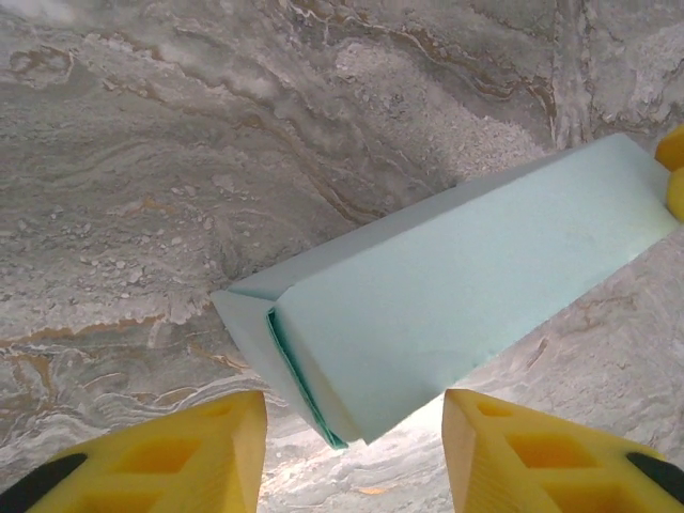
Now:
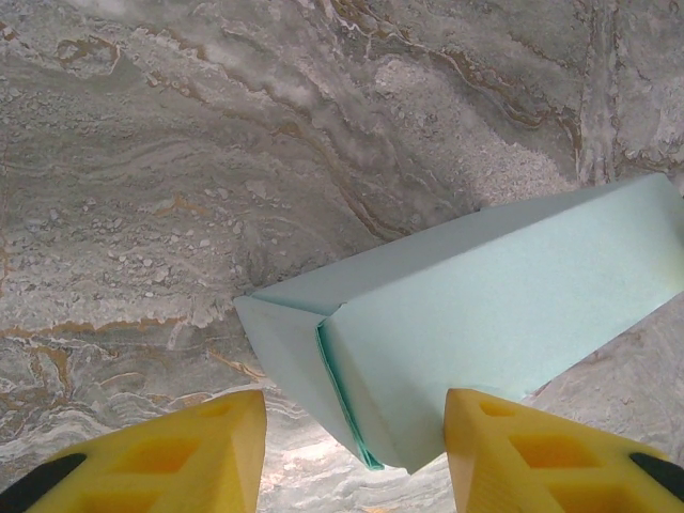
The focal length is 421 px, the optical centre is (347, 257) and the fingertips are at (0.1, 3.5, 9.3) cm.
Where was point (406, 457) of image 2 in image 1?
[364, 429]
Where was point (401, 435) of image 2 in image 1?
[357, 407]
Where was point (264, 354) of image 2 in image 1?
[242, 345]
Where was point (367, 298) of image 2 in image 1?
[316, 279]
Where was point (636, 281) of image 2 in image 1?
[606, 236]
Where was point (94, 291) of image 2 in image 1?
[69, 296]
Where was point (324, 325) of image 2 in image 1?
[275, 311]
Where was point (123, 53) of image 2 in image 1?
[77, 61]
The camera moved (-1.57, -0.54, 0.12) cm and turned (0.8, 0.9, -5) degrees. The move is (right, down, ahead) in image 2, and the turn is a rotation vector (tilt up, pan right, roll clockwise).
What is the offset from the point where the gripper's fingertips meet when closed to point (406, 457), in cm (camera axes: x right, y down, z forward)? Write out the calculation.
In image 1: (364, 429)
Lens distortion: small
Without the rotation = (364, 429) rotated by (-0.8, -0.9, 5) degrees = (342, 436)
Parallax in x = 342 - 406 = -64 px
Pixels from centre = 342 - 347 = -5 px
Depth = (focal length × move right - pixels from centre × move ahead) / parallax = (421 × (-1.57) - (-5) × 0.12) / (-64) = (-660.97 - (-0.6)) / (-64) = -660.37 / (-64) = 10.3 cm
Right of the camera = (x - centre x) × depth / focal length = (406 - 347) × 10.3 / 421 = 1.4 cm
Down from the camera = (y - centre y) × depth / focal length = (457 - 257) × 10.3 / 421 = 4.9 cm
From the fingertips = (right, down, depth) - fingertips = (1.4, 4.9, 10.3) - (0.1, 3.5, 9.3) = (1.3, 1.4, 1.0) cm
Between the fingers? maybe
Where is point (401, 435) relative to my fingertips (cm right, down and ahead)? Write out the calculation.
In image 1: (357, 407)
Lens distortion: small
Without the rotation = (357, 407) rotated by (-0.8, -0.9, 5) degrees = (337, 414)
Parallax in x = 337 - 401 = -64 px
Pixels from centre = 337 - 347 = -10 px
Depth = (focal length × move right - pixels from centre × move ahead) / parallax = (421 × (-1.57) - (-10) × 0.12) / (-64) = (-660.97 - (-1.2)) / (-64) = -659.77 / (-64) = 10.3 cm
Right of the camera = (x - centre x) × depth / focal length = (401 - 347) × 10.3 / 421 = 1.3 cm
Down from the camera = (y - centre y) × depth / focal length = (435 - 257) × 10.3 / 421 = 4.4 cm
From the fingertips = (right, down, depth) - fingertips = (1.3, 4.4, 10.3) - (0.1, 3.5, 9.3) = (1.2, 0.9, 1.0) cm
Between the fingers? maybe
